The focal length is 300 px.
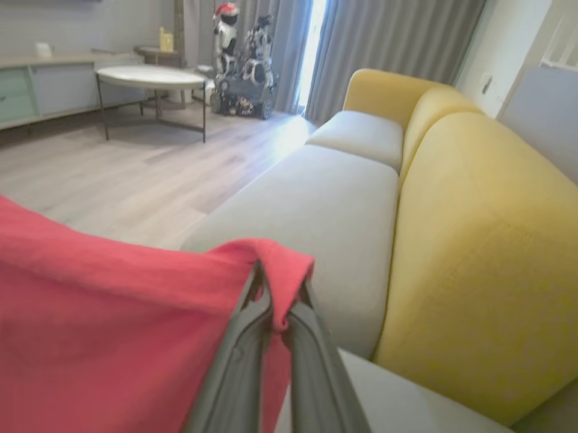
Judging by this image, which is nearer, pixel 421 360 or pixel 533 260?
pixel 533 260

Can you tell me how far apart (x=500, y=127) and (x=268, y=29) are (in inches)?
112.65

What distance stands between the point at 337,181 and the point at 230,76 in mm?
2703

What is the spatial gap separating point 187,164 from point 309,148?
92.6 centimetres

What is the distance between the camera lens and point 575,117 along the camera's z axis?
34.23 inches

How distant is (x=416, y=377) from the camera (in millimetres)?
616

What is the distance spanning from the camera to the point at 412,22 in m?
3.094

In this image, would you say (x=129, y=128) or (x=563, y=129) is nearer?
(x=563, y=129)

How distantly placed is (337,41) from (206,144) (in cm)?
199.3

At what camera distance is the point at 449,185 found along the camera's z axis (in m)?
0.702

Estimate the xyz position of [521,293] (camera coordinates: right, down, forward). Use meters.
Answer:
(0.366, 0.121, 0.467)

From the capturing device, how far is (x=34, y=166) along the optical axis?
1.686 metres

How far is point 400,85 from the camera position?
258.0cm

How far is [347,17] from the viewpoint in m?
3.247

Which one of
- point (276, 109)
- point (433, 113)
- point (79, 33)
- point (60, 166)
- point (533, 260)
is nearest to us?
point (533, 260)

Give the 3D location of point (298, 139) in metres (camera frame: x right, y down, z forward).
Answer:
(0.087, -0.749, 2.965)

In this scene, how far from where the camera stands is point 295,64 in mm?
3555

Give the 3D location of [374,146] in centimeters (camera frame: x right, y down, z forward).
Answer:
(49.4, -40.5, 178.9)

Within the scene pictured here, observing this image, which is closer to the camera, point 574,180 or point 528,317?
point 528,317

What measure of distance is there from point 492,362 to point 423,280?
19.0 cm

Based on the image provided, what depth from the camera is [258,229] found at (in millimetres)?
844

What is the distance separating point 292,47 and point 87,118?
2.291 meters

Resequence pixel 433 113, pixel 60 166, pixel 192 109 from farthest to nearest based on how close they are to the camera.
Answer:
pixel 192 109 → pixel 60 166 → pixel 433 113
